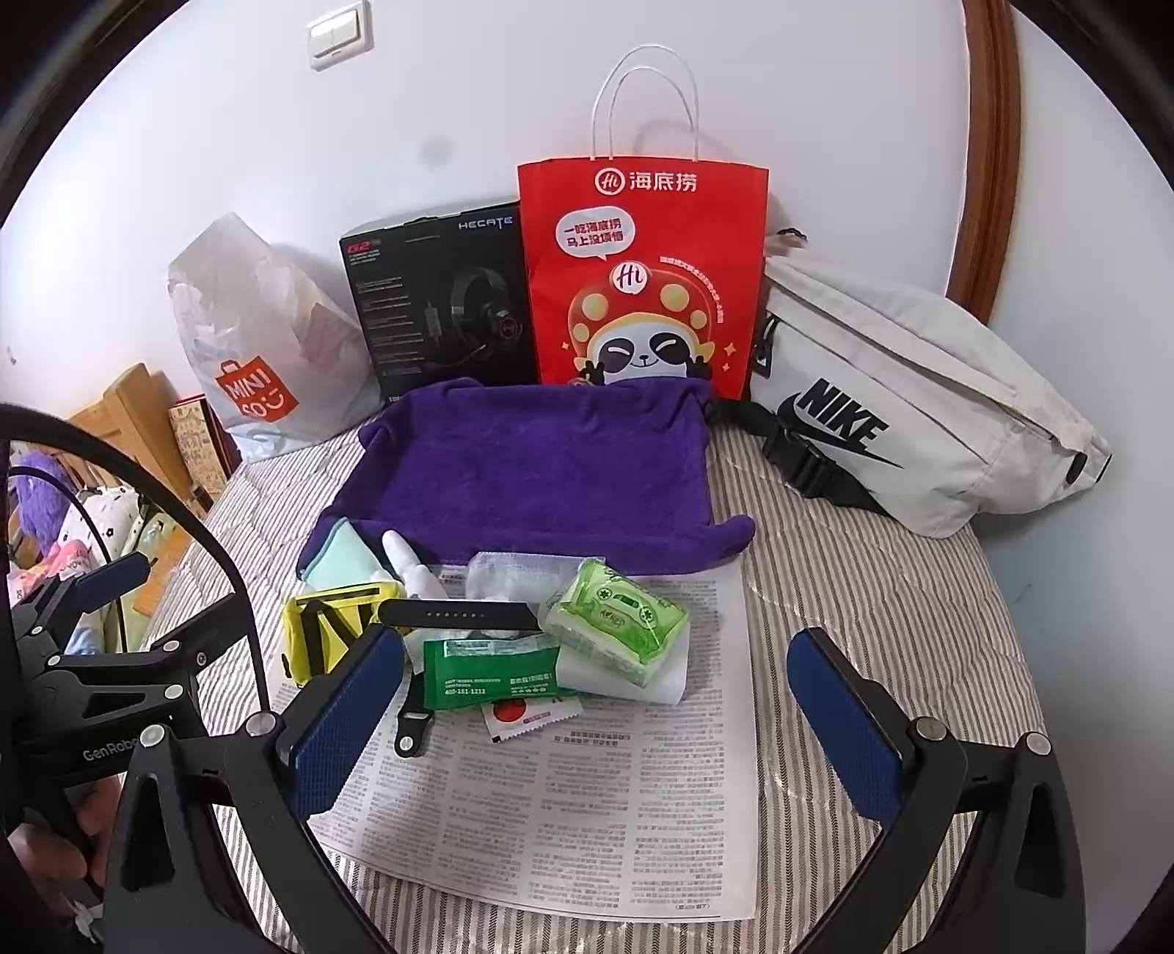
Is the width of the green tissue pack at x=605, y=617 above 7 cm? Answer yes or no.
no

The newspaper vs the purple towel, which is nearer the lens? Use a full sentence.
Of the two, the newspaper and the purple towel, the one nearest the camera is the newspaper.

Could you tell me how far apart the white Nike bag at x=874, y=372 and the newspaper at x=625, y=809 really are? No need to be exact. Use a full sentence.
The segment joining the white Nike bag at x=874, y=372 and the newspaper at x=625, y=809 has a length of 39 cm.

